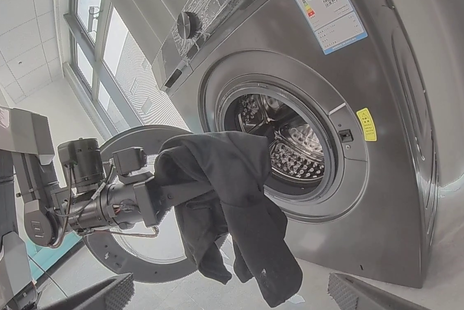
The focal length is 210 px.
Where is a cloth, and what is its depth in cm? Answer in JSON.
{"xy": [232, 160], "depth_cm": 21.5}
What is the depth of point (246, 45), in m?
0.350
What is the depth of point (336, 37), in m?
0.241
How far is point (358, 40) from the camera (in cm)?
22.4
